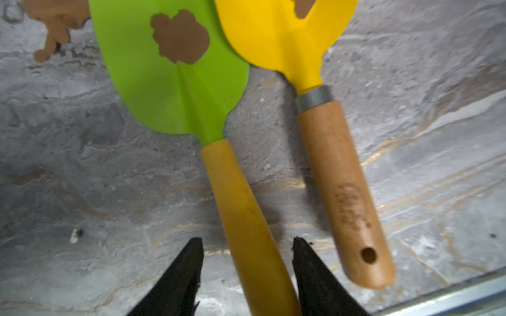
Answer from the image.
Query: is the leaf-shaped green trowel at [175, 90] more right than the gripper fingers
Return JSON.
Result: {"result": false}
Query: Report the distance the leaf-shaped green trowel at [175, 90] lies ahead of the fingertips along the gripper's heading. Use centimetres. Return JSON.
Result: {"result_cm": 4.3}
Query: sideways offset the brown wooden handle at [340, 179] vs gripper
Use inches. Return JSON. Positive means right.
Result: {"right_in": 1.7}
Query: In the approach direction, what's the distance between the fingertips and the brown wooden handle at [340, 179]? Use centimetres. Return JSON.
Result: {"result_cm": 0.5}
